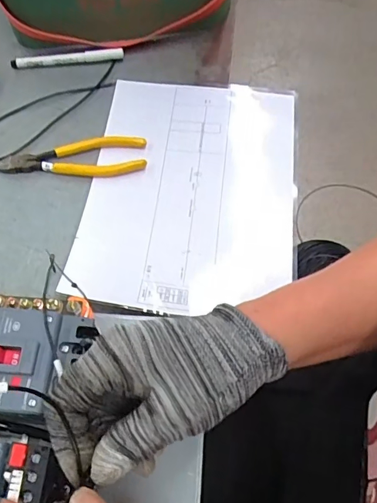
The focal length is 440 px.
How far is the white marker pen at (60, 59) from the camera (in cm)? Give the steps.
Edges: (11, 64), (124, 53)
Real size parallel to the image plane ~ 14.3 cm
Apparent size = sqrt((124 - 11)**2 + (64 - 53)**2) = 114 px
Distance from the camera = focal length * real size / apparent size = 440 * 14.3 / 114 = 55.2 cm
